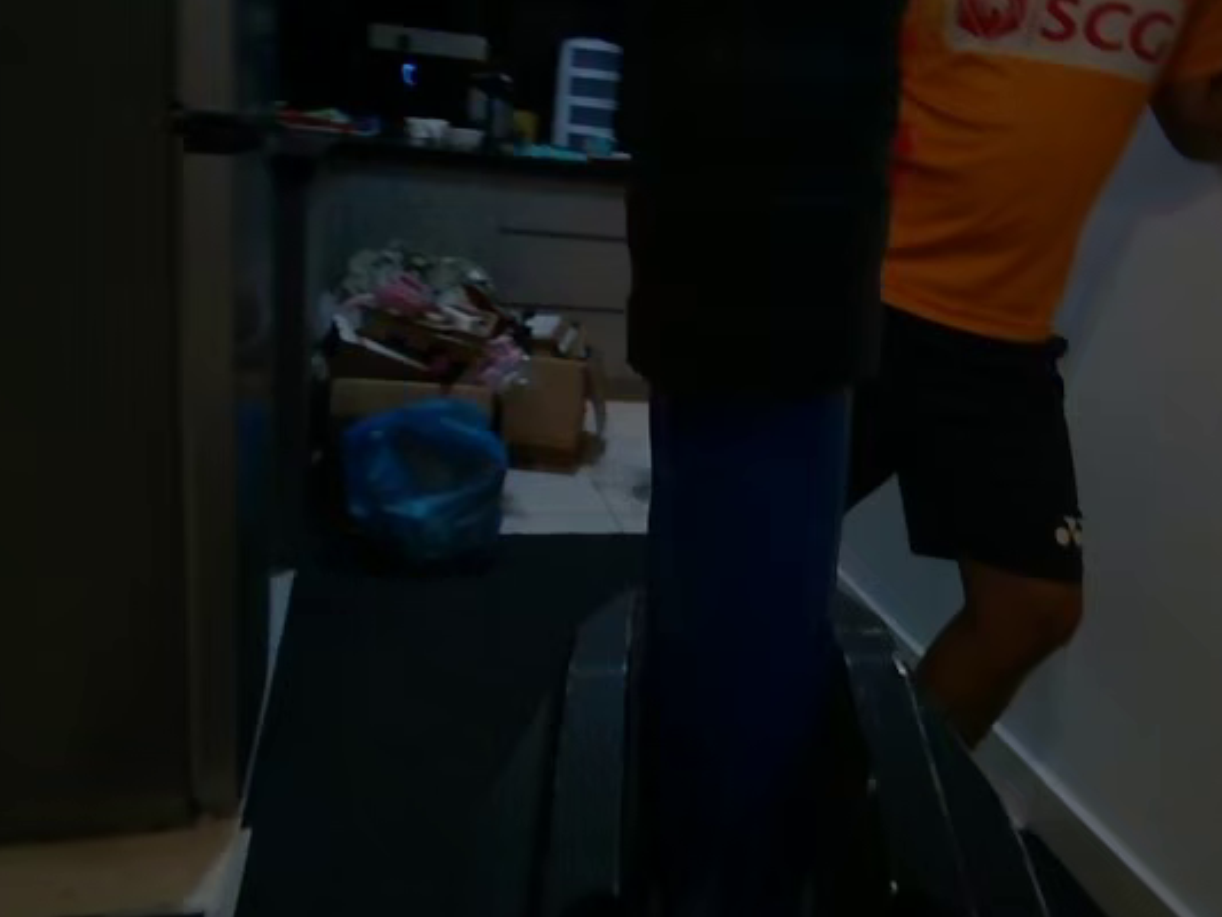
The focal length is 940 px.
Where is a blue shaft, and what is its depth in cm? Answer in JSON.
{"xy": [748, 473], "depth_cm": 7.0}
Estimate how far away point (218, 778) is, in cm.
114.4
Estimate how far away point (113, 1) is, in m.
0.899
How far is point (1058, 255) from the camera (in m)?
1.040
